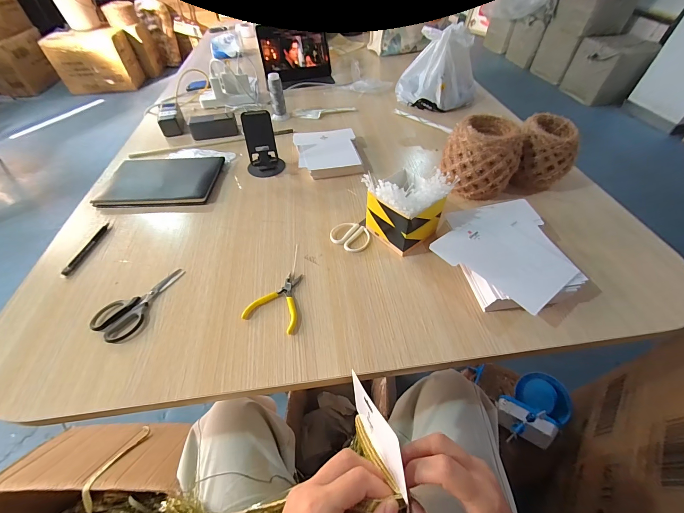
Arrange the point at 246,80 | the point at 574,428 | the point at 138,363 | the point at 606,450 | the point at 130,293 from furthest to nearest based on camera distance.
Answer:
the point at 246,80 → the point at 574,428 → the point at 606,450 → the point at 130,293 → the point at 138,363

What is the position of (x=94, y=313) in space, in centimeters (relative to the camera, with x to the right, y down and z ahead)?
(-40.2, 9.3, 48.2)

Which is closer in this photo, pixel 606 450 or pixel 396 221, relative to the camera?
pixel 396 221

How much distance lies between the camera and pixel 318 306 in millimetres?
491

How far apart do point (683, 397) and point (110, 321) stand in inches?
41.53

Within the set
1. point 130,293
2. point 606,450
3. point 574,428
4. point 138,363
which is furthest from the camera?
point 574,428

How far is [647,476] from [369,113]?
1.076 metres

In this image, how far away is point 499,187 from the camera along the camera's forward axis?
24.94 inches

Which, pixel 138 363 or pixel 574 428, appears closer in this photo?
pixel 138 363

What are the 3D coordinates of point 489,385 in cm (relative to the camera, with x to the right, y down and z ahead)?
(49.3, 43.1, 98.6)

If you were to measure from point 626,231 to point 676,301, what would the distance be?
165 millimetres

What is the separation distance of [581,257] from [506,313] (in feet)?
0.721

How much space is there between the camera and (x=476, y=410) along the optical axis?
566mm

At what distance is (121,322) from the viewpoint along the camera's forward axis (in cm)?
47.0

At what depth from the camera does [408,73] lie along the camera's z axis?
3.260 ft

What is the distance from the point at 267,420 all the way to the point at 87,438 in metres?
0.518

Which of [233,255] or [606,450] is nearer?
[233,255]

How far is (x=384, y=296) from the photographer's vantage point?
1.634 feet

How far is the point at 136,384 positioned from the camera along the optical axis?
41.3 centimetres

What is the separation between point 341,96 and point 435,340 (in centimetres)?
94.0

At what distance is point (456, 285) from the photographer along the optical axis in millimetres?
514

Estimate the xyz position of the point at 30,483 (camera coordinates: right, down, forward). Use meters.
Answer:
(-0.647, 0.471, 0.614)

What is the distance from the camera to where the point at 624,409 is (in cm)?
71.1
